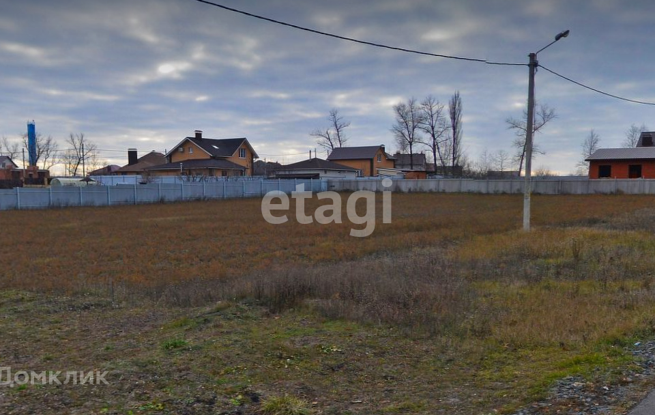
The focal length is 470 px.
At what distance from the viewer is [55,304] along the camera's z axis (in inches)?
301

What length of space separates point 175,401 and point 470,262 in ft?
26.9

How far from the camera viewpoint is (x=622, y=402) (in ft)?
12.0

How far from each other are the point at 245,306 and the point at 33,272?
21.2 ft

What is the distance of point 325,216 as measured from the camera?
2528cm

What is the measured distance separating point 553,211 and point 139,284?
23822 millimetres

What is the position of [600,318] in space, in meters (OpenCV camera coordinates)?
(3.45, 1.40, 5.92)

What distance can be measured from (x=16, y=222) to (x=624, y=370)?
81.4 feet

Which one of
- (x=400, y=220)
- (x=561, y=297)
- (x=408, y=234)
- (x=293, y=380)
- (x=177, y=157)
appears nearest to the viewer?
(x=293, y=380)

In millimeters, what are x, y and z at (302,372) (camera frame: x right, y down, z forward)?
(-242, 1600, 4547)

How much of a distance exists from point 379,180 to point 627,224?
35528mm

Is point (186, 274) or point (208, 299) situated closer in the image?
point (208, 299)

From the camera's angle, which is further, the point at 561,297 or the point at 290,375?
the point at 561,297

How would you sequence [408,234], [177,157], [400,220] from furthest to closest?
[177,157]
[400,220]
[408,234]

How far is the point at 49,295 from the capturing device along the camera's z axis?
837cm

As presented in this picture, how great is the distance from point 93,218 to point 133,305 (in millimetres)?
19247

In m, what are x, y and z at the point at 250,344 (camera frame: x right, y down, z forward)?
(-0.86, 1.53, 5.23)

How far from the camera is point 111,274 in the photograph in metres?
10.6

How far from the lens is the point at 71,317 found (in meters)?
6.84

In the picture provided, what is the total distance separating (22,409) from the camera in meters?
3.77

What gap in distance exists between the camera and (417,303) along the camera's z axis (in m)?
6.88

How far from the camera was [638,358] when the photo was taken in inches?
181

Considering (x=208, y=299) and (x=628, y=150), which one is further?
(x=628, y=150)
